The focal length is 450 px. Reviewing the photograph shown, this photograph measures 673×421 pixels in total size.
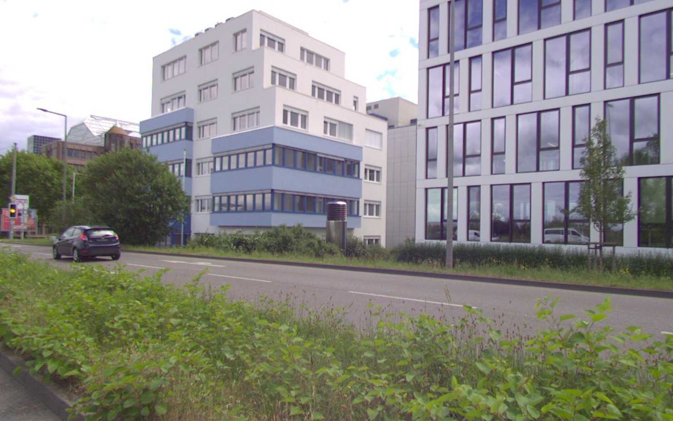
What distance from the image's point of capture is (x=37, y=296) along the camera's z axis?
7333 millimetres

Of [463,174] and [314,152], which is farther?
[314,152]

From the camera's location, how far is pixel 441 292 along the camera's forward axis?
32.1 ft

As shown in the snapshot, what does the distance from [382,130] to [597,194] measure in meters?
34.6

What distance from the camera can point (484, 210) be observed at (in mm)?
23970

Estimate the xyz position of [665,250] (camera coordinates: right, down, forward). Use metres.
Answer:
(13.85, 1.61, 18.52)

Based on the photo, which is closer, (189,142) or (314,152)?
(314,152)

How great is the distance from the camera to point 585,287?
32.1 feet

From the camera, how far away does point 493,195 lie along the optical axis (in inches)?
941

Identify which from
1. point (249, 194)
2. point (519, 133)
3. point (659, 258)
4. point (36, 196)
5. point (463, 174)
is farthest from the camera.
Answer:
point (36, 196)

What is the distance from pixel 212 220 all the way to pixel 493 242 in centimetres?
2717

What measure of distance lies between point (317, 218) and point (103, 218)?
696 inches

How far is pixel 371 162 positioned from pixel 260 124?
13.5 m

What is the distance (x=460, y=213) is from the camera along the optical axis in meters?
24.9

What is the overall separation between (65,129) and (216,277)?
2956 cm

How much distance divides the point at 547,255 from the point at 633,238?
355 centimetres

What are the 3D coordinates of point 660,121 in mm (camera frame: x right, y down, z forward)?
(13785, -3655, 18780)

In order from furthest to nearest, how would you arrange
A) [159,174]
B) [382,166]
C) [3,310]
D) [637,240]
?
[382,166] > [159,174] > [637,240] > [3,310]

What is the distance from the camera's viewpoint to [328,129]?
4359 centimetres

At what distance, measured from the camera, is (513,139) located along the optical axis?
23.1 metres

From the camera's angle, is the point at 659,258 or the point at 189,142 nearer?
the point at 659,258

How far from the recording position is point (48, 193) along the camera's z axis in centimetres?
7362

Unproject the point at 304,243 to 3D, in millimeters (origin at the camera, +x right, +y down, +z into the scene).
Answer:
(-1941, 1934, 27457)
